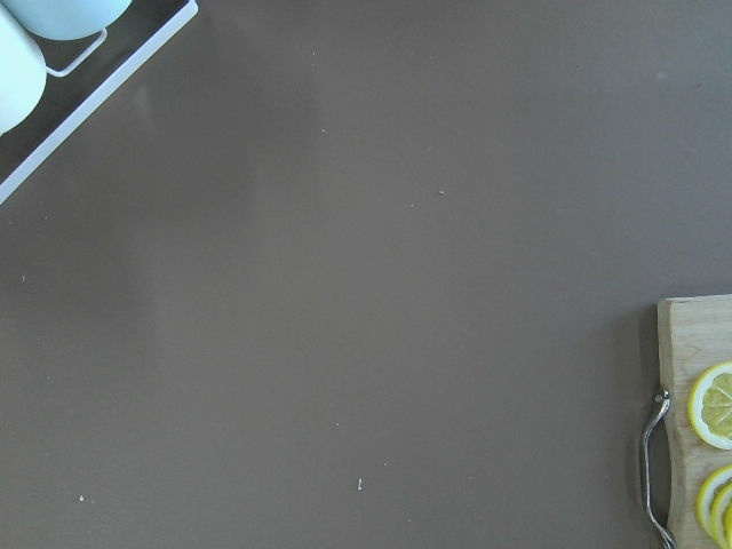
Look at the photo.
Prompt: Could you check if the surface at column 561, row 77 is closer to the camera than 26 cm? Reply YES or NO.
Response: NO

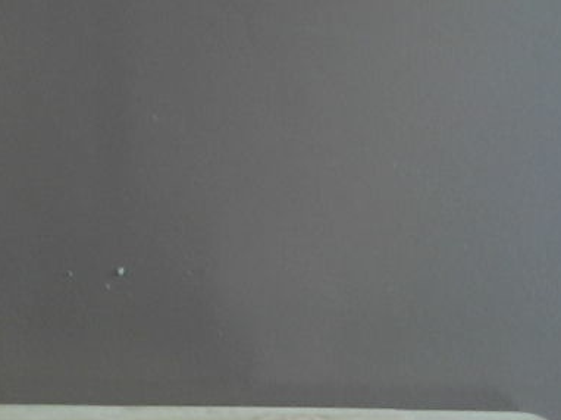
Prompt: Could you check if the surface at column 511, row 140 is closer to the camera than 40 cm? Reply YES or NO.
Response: YES

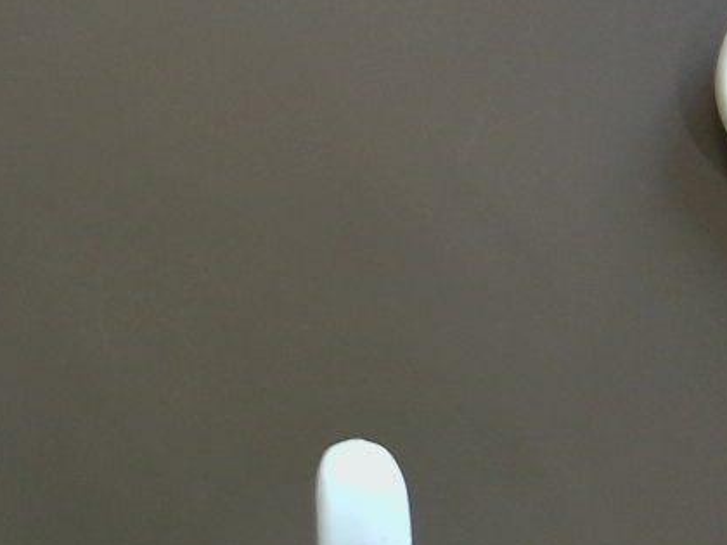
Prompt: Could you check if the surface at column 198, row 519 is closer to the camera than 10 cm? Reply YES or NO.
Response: NO

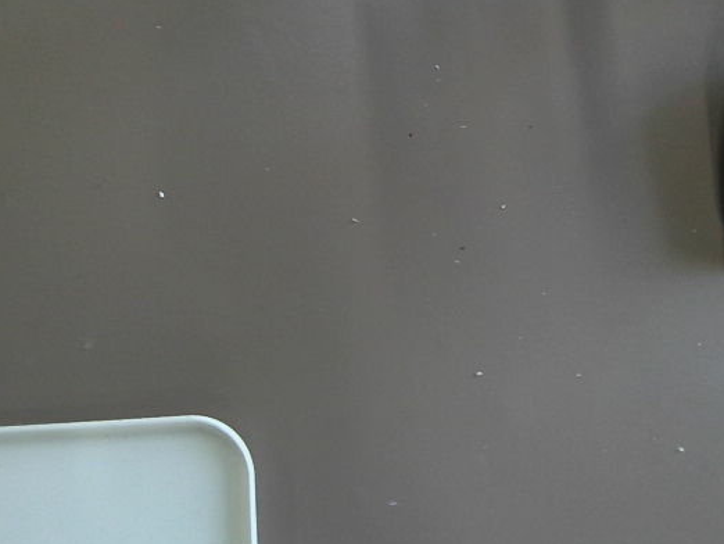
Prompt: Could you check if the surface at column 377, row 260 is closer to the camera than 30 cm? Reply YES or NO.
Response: NO

